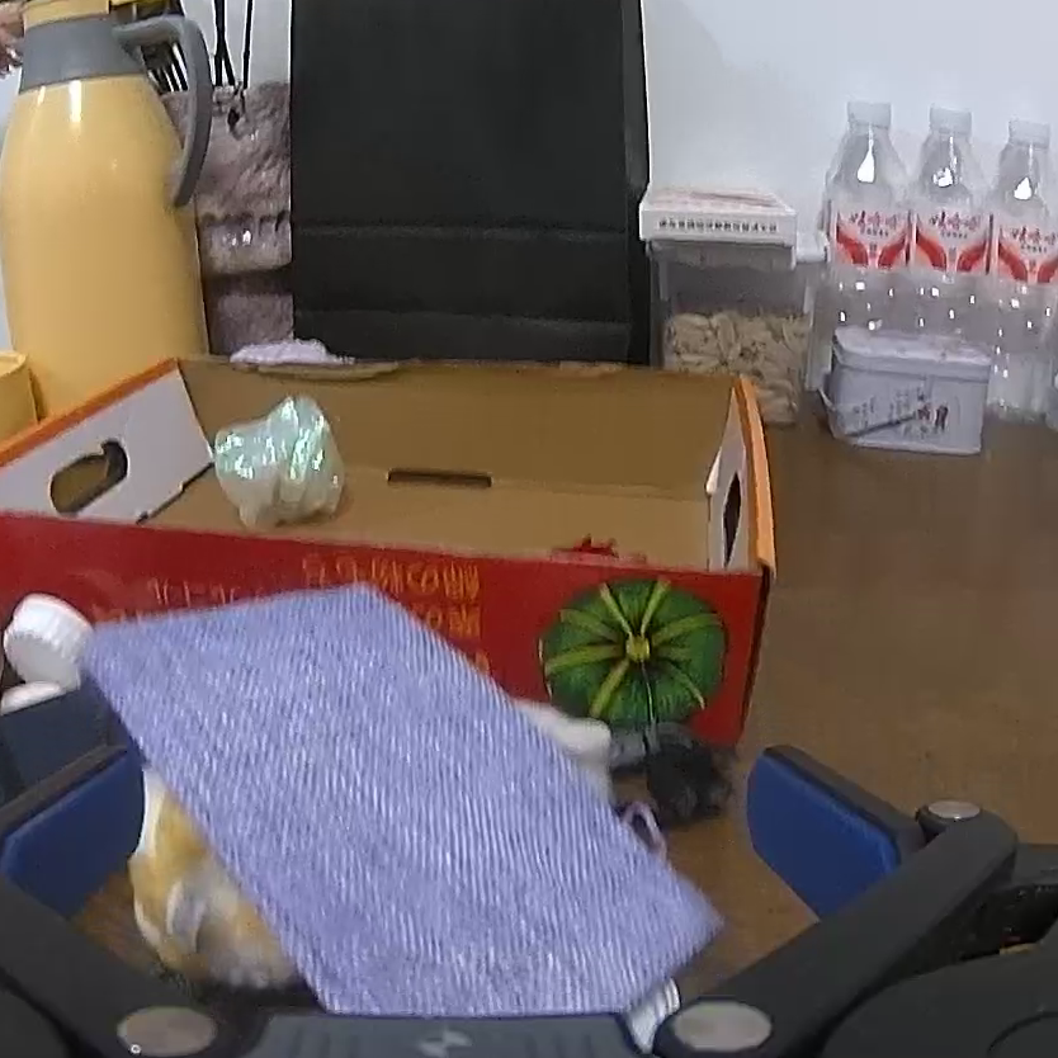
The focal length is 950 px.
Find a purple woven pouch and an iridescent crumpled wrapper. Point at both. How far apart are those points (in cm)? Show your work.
Purple woven pouch: pixel (402, 806), depth ≈ 20.2 cm
Iridescent crumpled wrapper: pixel (282, 463), depth ≈ 45.3 cm
Gap in the image plane ≈ 11.5 cm
Depth gap = 45.3 - 20.2 = 25.1 cm
Distance = √(gap in the image plane² + depth gap²) = √(11.5² + 25.1²) = 27.6 cm
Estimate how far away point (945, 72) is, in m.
0.572
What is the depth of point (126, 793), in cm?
12.0
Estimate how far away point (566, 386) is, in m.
0.489
